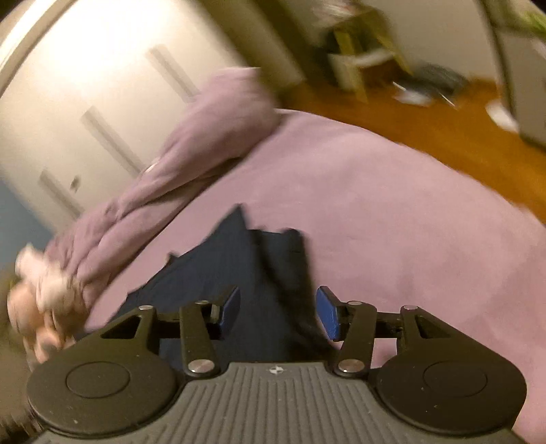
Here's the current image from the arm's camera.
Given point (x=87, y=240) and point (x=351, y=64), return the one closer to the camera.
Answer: Point (x=87, y=240).
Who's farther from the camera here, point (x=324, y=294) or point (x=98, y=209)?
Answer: Point (x=98, y=209).
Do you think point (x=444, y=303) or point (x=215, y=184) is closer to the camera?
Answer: Point (x=444, y=303).
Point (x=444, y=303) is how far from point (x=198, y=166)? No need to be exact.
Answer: 27 in.
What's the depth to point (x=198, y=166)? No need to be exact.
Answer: 28 in.
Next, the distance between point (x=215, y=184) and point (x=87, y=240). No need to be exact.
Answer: 24 in.
